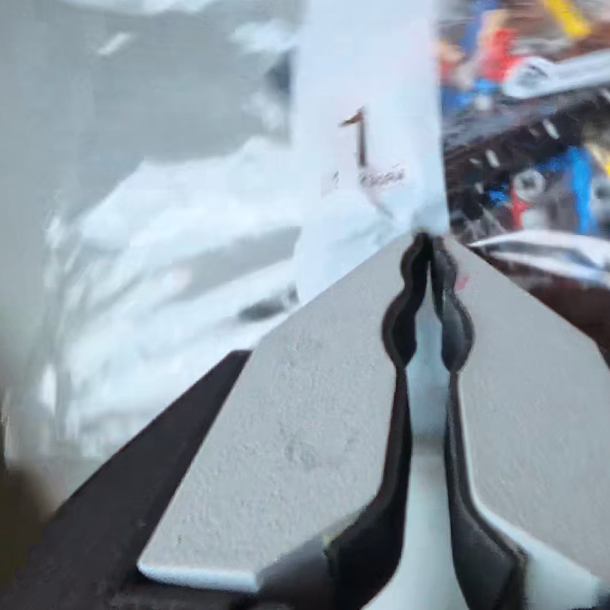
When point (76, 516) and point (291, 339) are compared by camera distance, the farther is point (291, 339).
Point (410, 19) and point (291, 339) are 12.5 cm apart.
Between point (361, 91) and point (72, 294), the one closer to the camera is point (361, 91).
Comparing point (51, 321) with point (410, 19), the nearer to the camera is point (410, 19).
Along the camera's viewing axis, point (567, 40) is 14.9 cm out.
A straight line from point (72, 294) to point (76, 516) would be 14.6 cm long.
